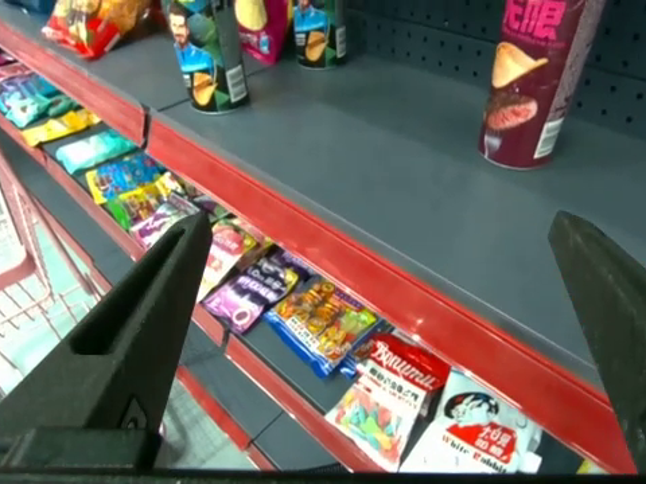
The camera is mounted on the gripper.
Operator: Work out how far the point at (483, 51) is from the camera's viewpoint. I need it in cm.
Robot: I'd say 48.8 centimetres.
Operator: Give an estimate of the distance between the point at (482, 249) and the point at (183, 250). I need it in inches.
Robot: It's about 10.1 inches.
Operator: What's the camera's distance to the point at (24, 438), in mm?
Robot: It's 66 millimetres away.
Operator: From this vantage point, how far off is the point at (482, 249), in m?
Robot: It's 0.316 metres away.
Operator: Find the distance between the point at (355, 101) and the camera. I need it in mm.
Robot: About 494 millimetres.
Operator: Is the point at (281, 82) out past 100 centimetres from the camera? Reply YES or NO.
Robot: NO
